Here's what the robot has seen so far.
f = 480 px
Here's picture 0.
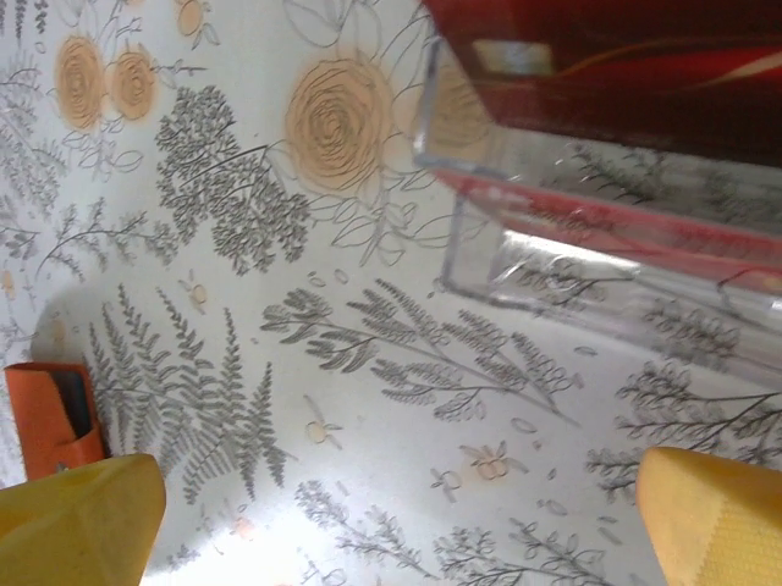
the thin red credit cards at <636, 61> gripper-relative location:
Right: 0.029 m / up: 0.073 m / back: 0.004 m.
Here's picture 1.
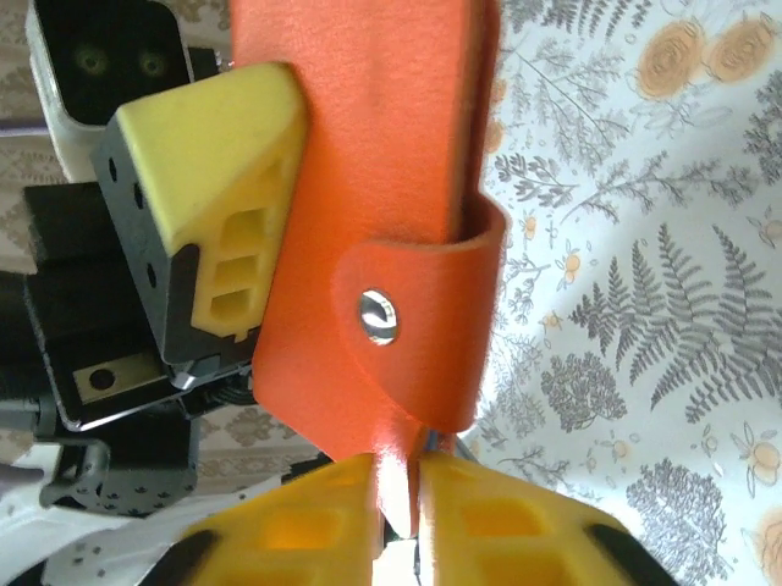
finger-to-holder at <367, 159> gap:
0.060 m.
